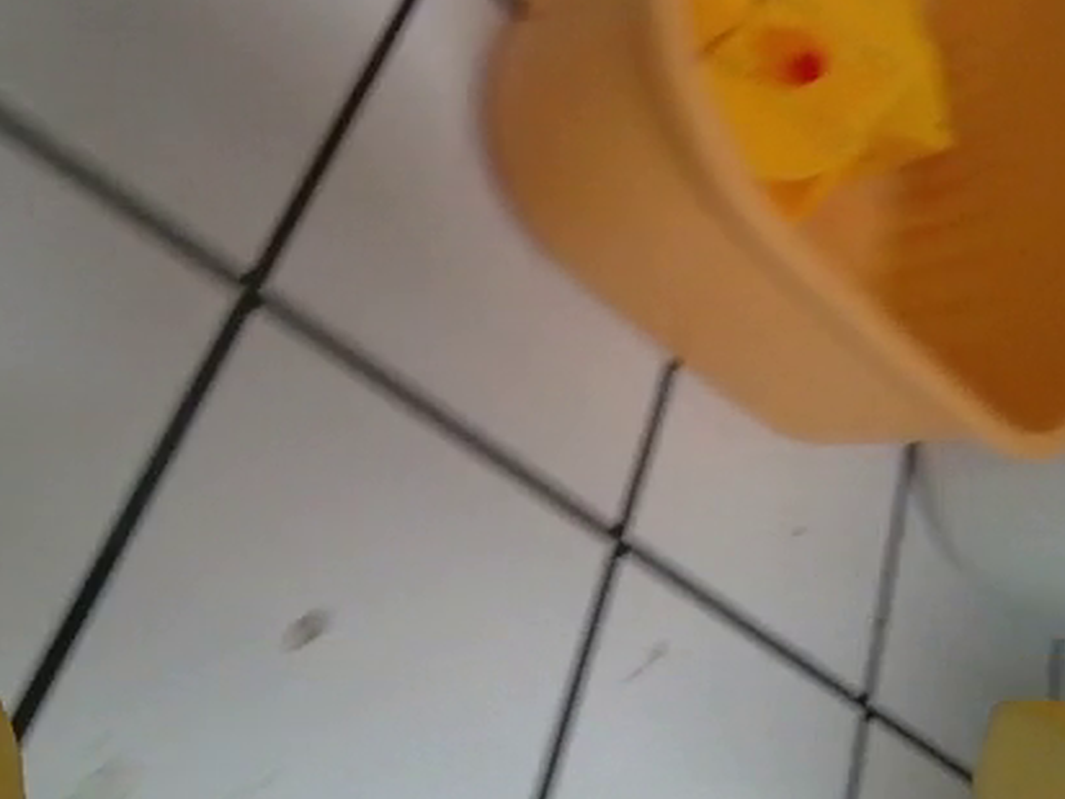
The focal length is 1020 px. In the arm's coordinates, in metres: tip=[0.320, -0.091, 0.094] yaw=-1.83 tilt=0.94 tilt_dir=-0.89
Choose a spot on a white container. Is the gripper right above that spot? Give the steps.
White container: at (1063, 532)
Where the gripper would land: (145, 700)
Error right in the image ≈ 0.226 m
Error up in the image ≈ 0.036 m
Image right, in the arm's axes = (cos(yaw), sin(yaw)) = (cos(-1.83), sin(-1.83)) = (-0.256, -0.967)
Image up, in the arm's axes = (-sin(yaw), cos(yaw)) = (0.967, -0.256)
Move = error right * image right + error up * image up = 0.226 * (-0.256, -0.967) + 0.036 * (0.967, -0.256) = (-0.023, -0.228) m
New position = tip + move = (0.320, -0.091) + (-0.023, -0.228) = (0.297, -0.319) m
Distance to move = sqrt((-0.023)^2 + (-0.228)^2) = 0.229 m
Lined up (within 0.02 m)? 0.229 >= 0.02, so no
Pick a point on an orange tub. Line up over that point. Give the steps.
Orange tub: at (932, 308)
Where the gripper would land: (145, 700)
Error right in the image ≈ 0.205 m
Error up in the image ≈ 0.099 m
Image right, in the arm's axes = (cos(yaw), sin(yaw)) = (cos(-1.83), sin(-1.83)) = (-0.256, -0.967)
Image up, in the arm's axes = (-sin(yaw), cos(yaw)) = (0.967, -0.256)
Move = error right * image right + error up * image up = 0.205 * (-0.256, -0.967) + 0.099 * (0.967, -0.256) = (0.043, -0.224) m
New position = tip + move = (0.320, -0.091) + (0.043, -0.224) = (0.363, -0.315) m
Distance to move = sqrt(0.043^2 + (-0.224)^2) = 0.228 m
Lined up before the move (within 0.02 m)? 0.228 >= 0.02, so no
